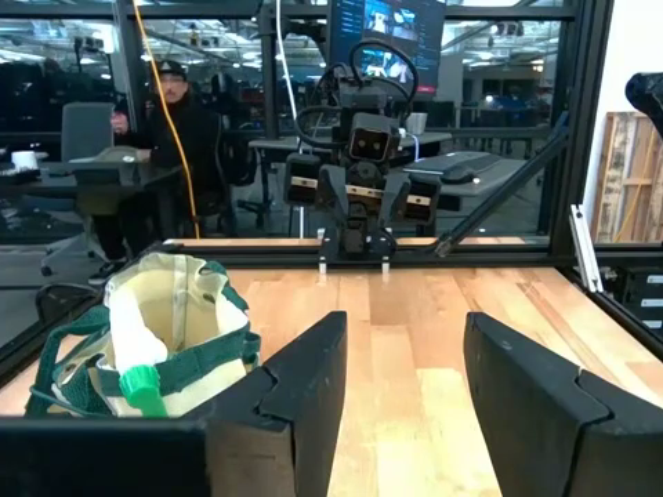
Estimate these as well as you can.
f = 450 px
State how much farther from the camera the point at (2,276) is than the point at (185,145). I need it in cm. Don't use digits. Fifty-eight centimetres
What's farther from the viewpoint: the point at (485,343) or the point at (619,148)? The point at (619,148)
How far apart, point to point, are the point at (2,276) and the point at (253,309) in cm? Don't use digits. Three hundred twenty-two centimetres
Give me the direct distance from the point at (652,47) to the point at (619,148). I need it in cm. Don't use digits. Seventy-one centimetres
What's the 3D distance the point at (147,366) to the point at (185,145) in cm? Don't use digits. Two hundred fifty centimetres
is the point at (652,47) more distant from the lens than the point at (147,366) Yes
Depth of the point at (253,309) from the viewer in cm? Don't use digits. Sixty-four centimetres
